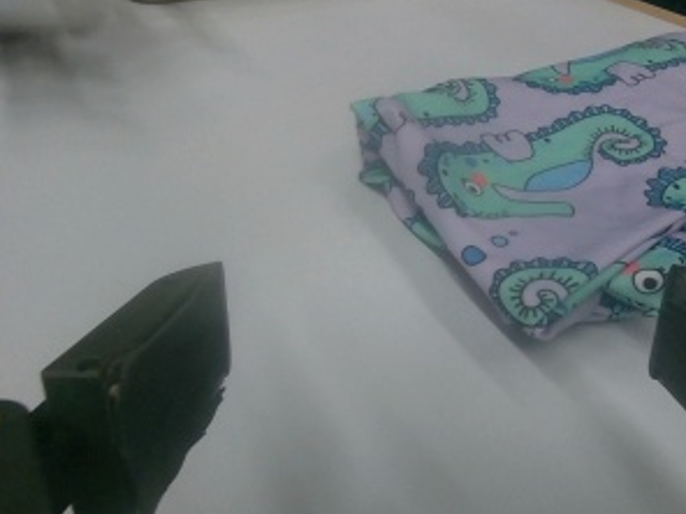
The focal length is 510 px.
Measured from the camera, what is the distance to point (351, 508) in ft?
0.432

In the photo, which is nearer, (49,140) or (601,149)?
(601,149)

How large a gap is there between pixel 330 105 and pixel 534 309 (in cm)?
19.2

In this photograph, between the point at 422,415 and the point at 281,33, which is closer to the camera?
the point at 422,415

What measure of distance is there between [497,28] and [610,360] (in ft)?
1.029

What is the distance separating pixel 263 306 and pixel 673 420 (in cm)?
13.9

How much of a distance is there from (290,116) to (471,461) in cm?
20.9

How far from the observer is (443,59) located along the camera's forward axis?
343 mm

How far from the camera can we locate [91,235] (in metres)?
0.214

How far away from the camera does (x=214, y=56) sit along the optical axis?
1.135 ft

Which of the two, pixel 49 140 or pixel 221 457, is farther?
pixel 49 140

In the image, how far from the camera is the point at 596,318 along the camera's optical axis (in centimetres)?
16.8

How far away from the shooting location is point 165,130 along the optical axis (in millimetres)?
275

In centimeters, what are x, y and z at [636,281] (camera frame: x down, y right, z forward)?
(0.8, 9.1, 14.8)

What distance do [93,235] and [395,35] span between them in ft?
0.870

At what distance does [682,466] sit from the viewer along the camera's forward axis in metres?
0.134

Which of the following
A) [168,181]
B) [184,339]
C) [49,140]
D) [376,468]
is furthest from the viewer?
[49,140]

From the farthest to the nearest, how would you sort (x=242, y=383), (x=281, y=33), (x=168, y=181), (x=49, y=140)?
(x=281, y=33) > (x=49, y=140) > (x=168, y=181) > (x=242, y=383)

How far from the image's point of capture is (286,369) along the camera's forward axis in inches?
6.45

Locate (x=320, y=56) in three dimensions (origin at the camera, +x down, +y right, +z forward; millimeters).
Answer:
(-137, -14, 347)

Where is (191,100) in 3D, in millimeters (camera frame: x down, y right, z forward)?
(-90, -87, 300)

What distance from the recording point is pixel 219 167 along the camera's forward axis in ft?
0.814
